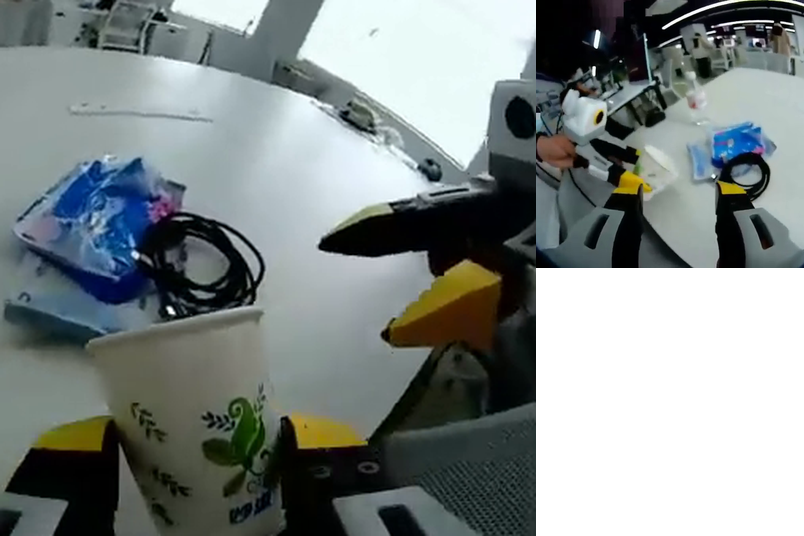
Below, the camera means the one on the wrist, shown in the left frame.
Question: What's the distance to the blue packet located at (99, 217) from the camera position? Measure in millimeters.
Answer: 239 mm

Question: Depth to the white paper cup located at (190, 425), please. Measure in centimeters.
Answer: 8.1 cm

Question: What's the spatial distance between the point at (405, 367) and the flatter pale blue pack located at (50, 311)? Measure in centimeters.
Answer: 34.4 cm

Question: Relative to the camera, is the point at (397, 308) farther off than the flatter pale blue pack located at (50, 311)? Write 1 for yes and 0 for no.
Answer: 1

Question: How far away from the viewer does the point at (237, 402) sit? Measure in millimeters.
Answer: 88 mm

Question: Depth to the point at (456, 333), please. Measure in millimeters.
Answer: 100 mm

